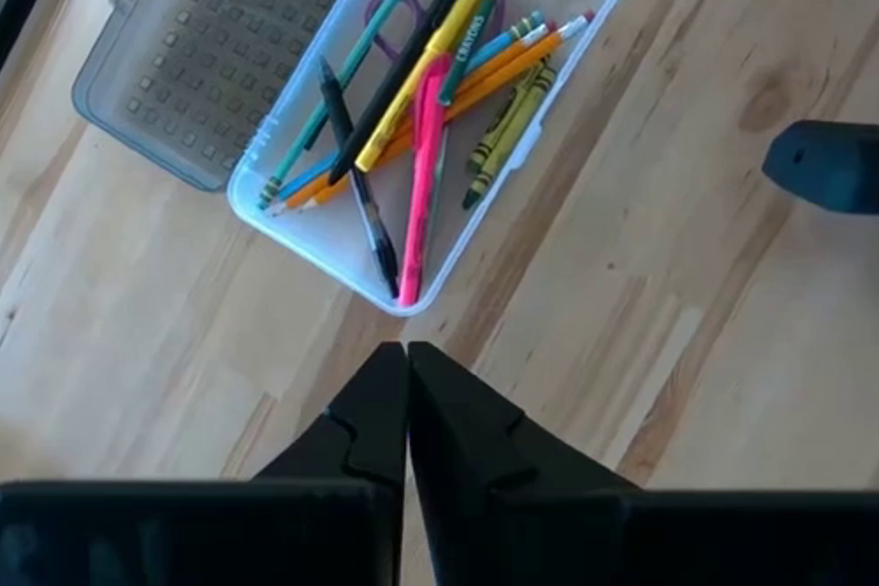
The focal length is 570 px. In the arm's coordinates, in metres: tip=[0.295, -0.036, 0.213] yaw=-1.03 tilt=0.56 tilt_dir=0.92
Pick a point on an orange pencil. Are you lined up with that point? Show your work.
Orange pencil: pixel (319, 190)
Spot straight below the gripper: (468, 371)
Gap right in the image ≈ -0.082 m
Gap up in the image ≈ 0.104 m
Image right, in the arm's axes = (cos(yaw), sin(yaw)) = (cos(-1.03), sin(-1.03)) = (0.515, -0.857)
Image up, in the arm's axes = (-sin(yaw), cos(yaw)) = (0.857, 0.515)
Move = gap right × image right + gap up × image up = -0.082 × (0.515, -0.857) + 0.104 × (0.857, 0.515) = (0.047, 0.124) m
Target = tip + move = (0.295, -0.036) + (0.047, 0.124) = (0.342, 0.088) m
Distance to move = √(0.047² + 0.124²) = 0.133 m
Lined up (within 0.02 m)? 0.133 ≥ 0.02, so no
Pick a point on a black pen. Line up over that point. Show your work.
Black pen: pixel (331, 87)
Spot straight below the gripper: (468, 371)
Gap right in the image ≈ -0.070 m
Gap up in the image ≈ 0.160 m
Image right, in the arm's axes = (cos(yaw), sin(yaw)) = (cos(-1.03), sin(-1.03)) = (0.515, -0.857)
Image up, in the arm's axes = (-sin(yaw), cos(yaw)) = (0.857, 0.515)
Move = gap right × image right + gap up × image up = -0.070 × (0.515, -0.857) + 0.160 × (0.857, 0.515) = (0.101, 0.142) m
Target = tip + move = (0.295, -0.036) + (0.101, 0.142) = (0.396, 0.106) m
Distance to move = √(0.101² + 0.142²) = 0.174 m
Lined up already (within 0.02 m)? 0.174 ≥ 0.02, so no
